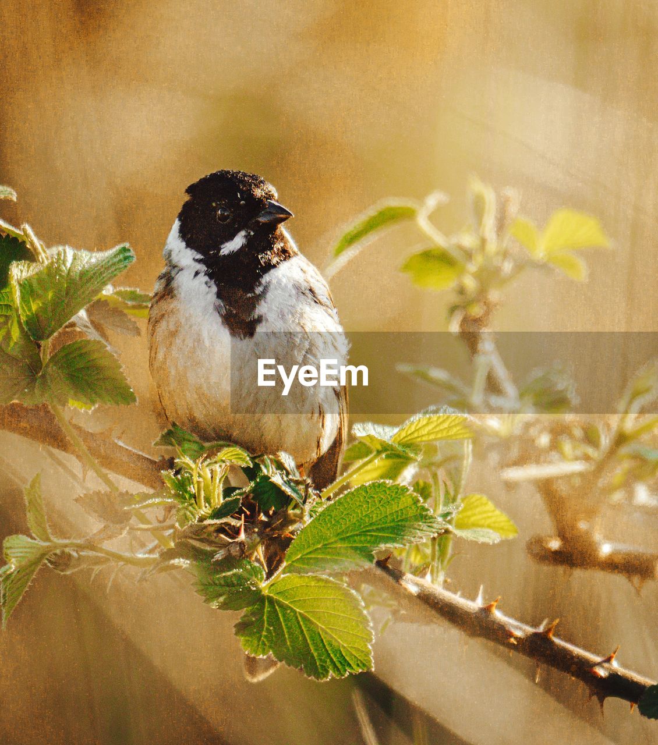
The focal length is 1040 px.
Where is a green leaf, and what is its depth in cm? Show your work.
Position in the image: (361, 529)
Opposite edges: (285, 559), (424, 505)
Apparent size = sqrt((424 - 285)^2 + (559 - 505)^2) = 149 px
Actual size: about 3.8 cm
Distance from the camera = focal length * actual size / apparent size = 1040 * 3.8 / 149 = 26.5 cm
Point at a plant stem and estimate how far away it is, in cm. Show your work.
Position in the image: (101, 472)
Opposite edges: (50, 405), (166, 547)
Apparent size = sqrt((166 - 50)^2 + (547 - 405)^2) = 183 px
Actual size: about 5.2 cm
Distance from the camera = focal length * actual size / apparent size = 1040 * 5.2 / 183 = 29.6 cm
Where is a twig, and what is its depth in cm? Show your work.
Position in the image: (512, 634)
Opposite edges: (367, 571), (641, 692)
Apparent size = sqrt((641 - 367)^2 + (692 - 571)^2) = 300 px
Actual size: about 8.7 cm
Distance from the camera = focal length * actual size / apparent size = 1040 * 8.7 / 300 = 30.2 cm
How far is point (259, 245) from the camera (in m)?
0.396
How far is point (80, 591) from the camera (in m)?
0.431
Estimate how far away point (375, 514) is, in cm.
26.9
